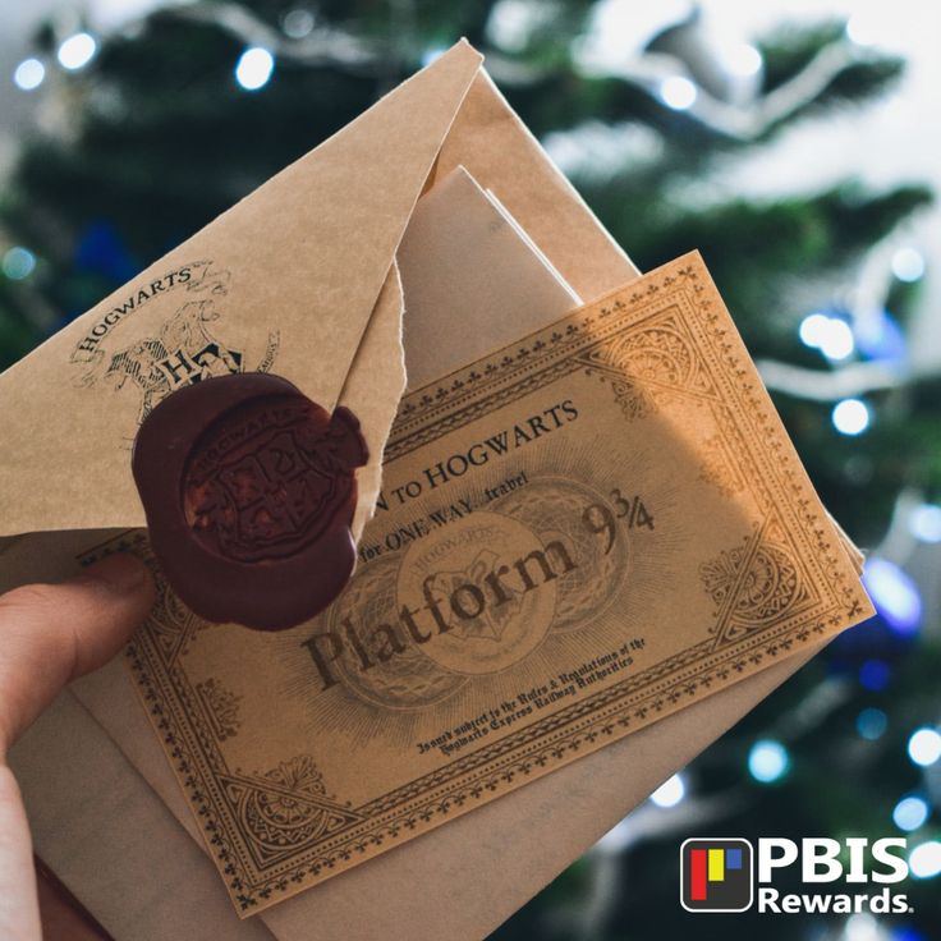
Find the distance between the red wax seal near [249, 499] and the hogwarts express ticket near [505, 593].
~0.055 metres.
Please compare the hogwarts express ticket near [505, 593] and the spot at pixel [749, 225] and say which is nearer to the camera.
The hogwarts express ticket near [505, 593].
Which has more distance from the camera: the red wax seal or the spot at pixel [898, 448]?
The spot at pixel [898, 448].
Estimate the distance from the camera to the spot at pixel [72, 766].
~0.294 metres.
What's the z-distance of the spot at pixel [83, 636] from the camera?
~0.273 metres.
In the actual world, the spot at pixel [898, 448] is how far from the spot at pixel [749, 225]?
~0.075 metres.
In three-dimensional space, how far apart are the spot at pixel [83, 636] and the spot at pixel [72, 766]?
~0.036 metres.
